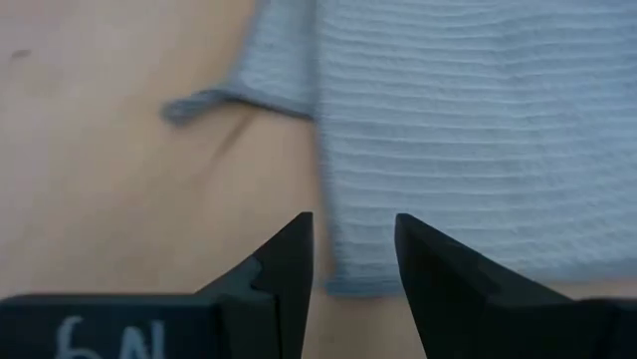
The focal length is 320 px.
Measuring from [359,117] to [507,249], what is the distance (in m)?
0.079

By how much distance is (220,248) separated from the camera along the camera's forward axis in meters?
0.113

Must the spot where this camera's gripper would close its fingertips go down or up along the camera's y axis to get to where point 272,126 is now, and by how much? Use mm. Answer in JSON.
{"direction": "up", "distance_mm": 40}

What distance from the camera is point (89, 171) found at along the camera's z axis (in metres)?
0.115

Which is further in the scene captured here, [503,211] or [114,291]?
[503,211]

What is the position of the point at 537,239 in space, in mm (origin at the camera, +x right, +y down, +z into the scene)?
(89, 24, 129)

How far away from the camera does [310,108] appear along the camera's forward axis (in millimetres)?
137

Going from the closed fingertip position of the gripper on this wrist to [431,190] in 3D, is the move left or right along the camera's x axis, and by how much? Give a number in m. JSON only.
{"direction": "right", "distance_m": 0.037}

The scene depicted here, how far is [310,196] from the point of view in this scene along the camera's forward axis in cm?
12.5

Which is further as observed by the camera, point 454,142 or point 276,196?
point 454,142

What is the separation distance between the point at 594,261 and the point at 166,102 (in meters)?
0.184

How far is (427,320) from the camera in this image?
8.0 centimetres

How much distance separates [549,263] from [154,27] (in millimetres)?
192

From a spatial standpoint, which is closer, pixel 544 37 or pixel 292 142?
pixel 292 142

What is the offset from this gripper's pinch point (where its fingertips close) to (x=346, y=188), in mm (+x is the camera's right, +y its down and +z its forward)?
(1, -15, 19)

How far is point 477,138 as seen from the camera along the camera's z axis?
14.4cm

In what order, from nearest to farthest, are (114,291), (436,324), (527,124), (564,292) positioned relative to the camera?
(436,324) < (114,291) < (564,292) < (527,124)

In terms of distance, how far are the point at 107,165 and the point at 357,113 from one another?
9.9cm

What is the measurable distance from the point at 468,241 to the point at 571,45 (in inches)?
4.65

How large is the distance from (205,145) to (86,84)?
53 mm

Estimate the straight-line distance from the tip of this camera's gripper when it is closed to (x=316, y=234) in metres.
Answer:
0.016

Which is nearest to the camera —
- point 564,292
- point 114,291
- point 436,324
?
point 436,324

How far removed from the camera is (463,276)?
0.064 metres

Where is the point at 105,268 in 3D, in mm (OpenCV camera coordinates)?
(-69, 29, 105)

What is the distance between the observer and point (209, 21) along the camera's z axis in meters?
0.146

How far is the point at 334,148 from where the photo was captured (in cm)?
13.4

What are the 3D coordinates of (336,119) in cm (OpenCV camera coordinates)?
(0.8, -2.5, 13.7)
